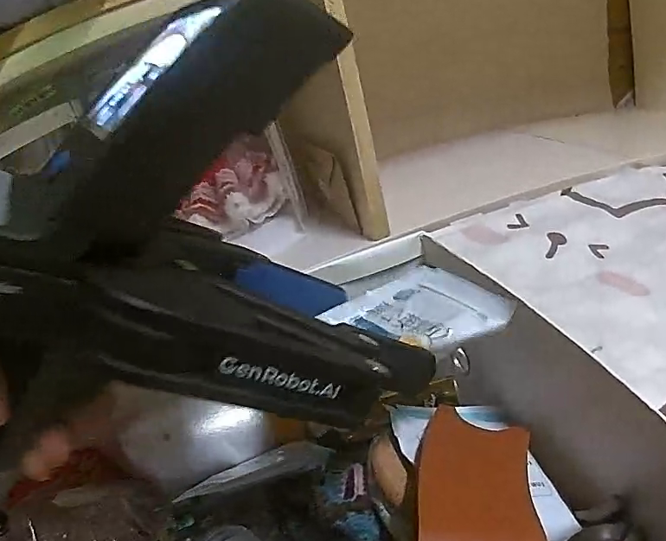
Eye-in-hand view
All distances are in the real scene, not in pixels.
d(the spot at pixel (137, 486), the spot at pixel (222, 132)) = 17.5 cm.
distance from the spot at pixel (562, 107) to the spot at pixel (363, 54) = 37.5 cm.
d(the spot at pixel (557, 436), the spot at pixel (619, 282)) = 26.2 cm.
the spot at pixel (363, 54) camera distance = 69.7 cm.
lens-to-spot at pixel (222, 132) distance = 12.1 cm.
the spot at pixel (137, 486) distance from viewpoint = 22.0 cm.
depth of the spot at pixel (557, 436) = 21.8 cm.
